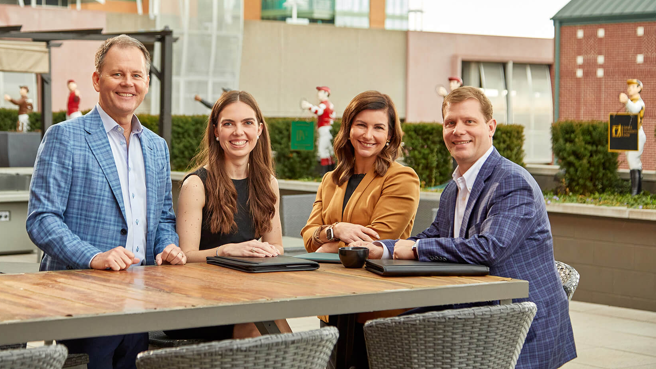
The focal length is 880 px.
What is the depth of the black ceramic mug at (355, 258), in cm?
336.9
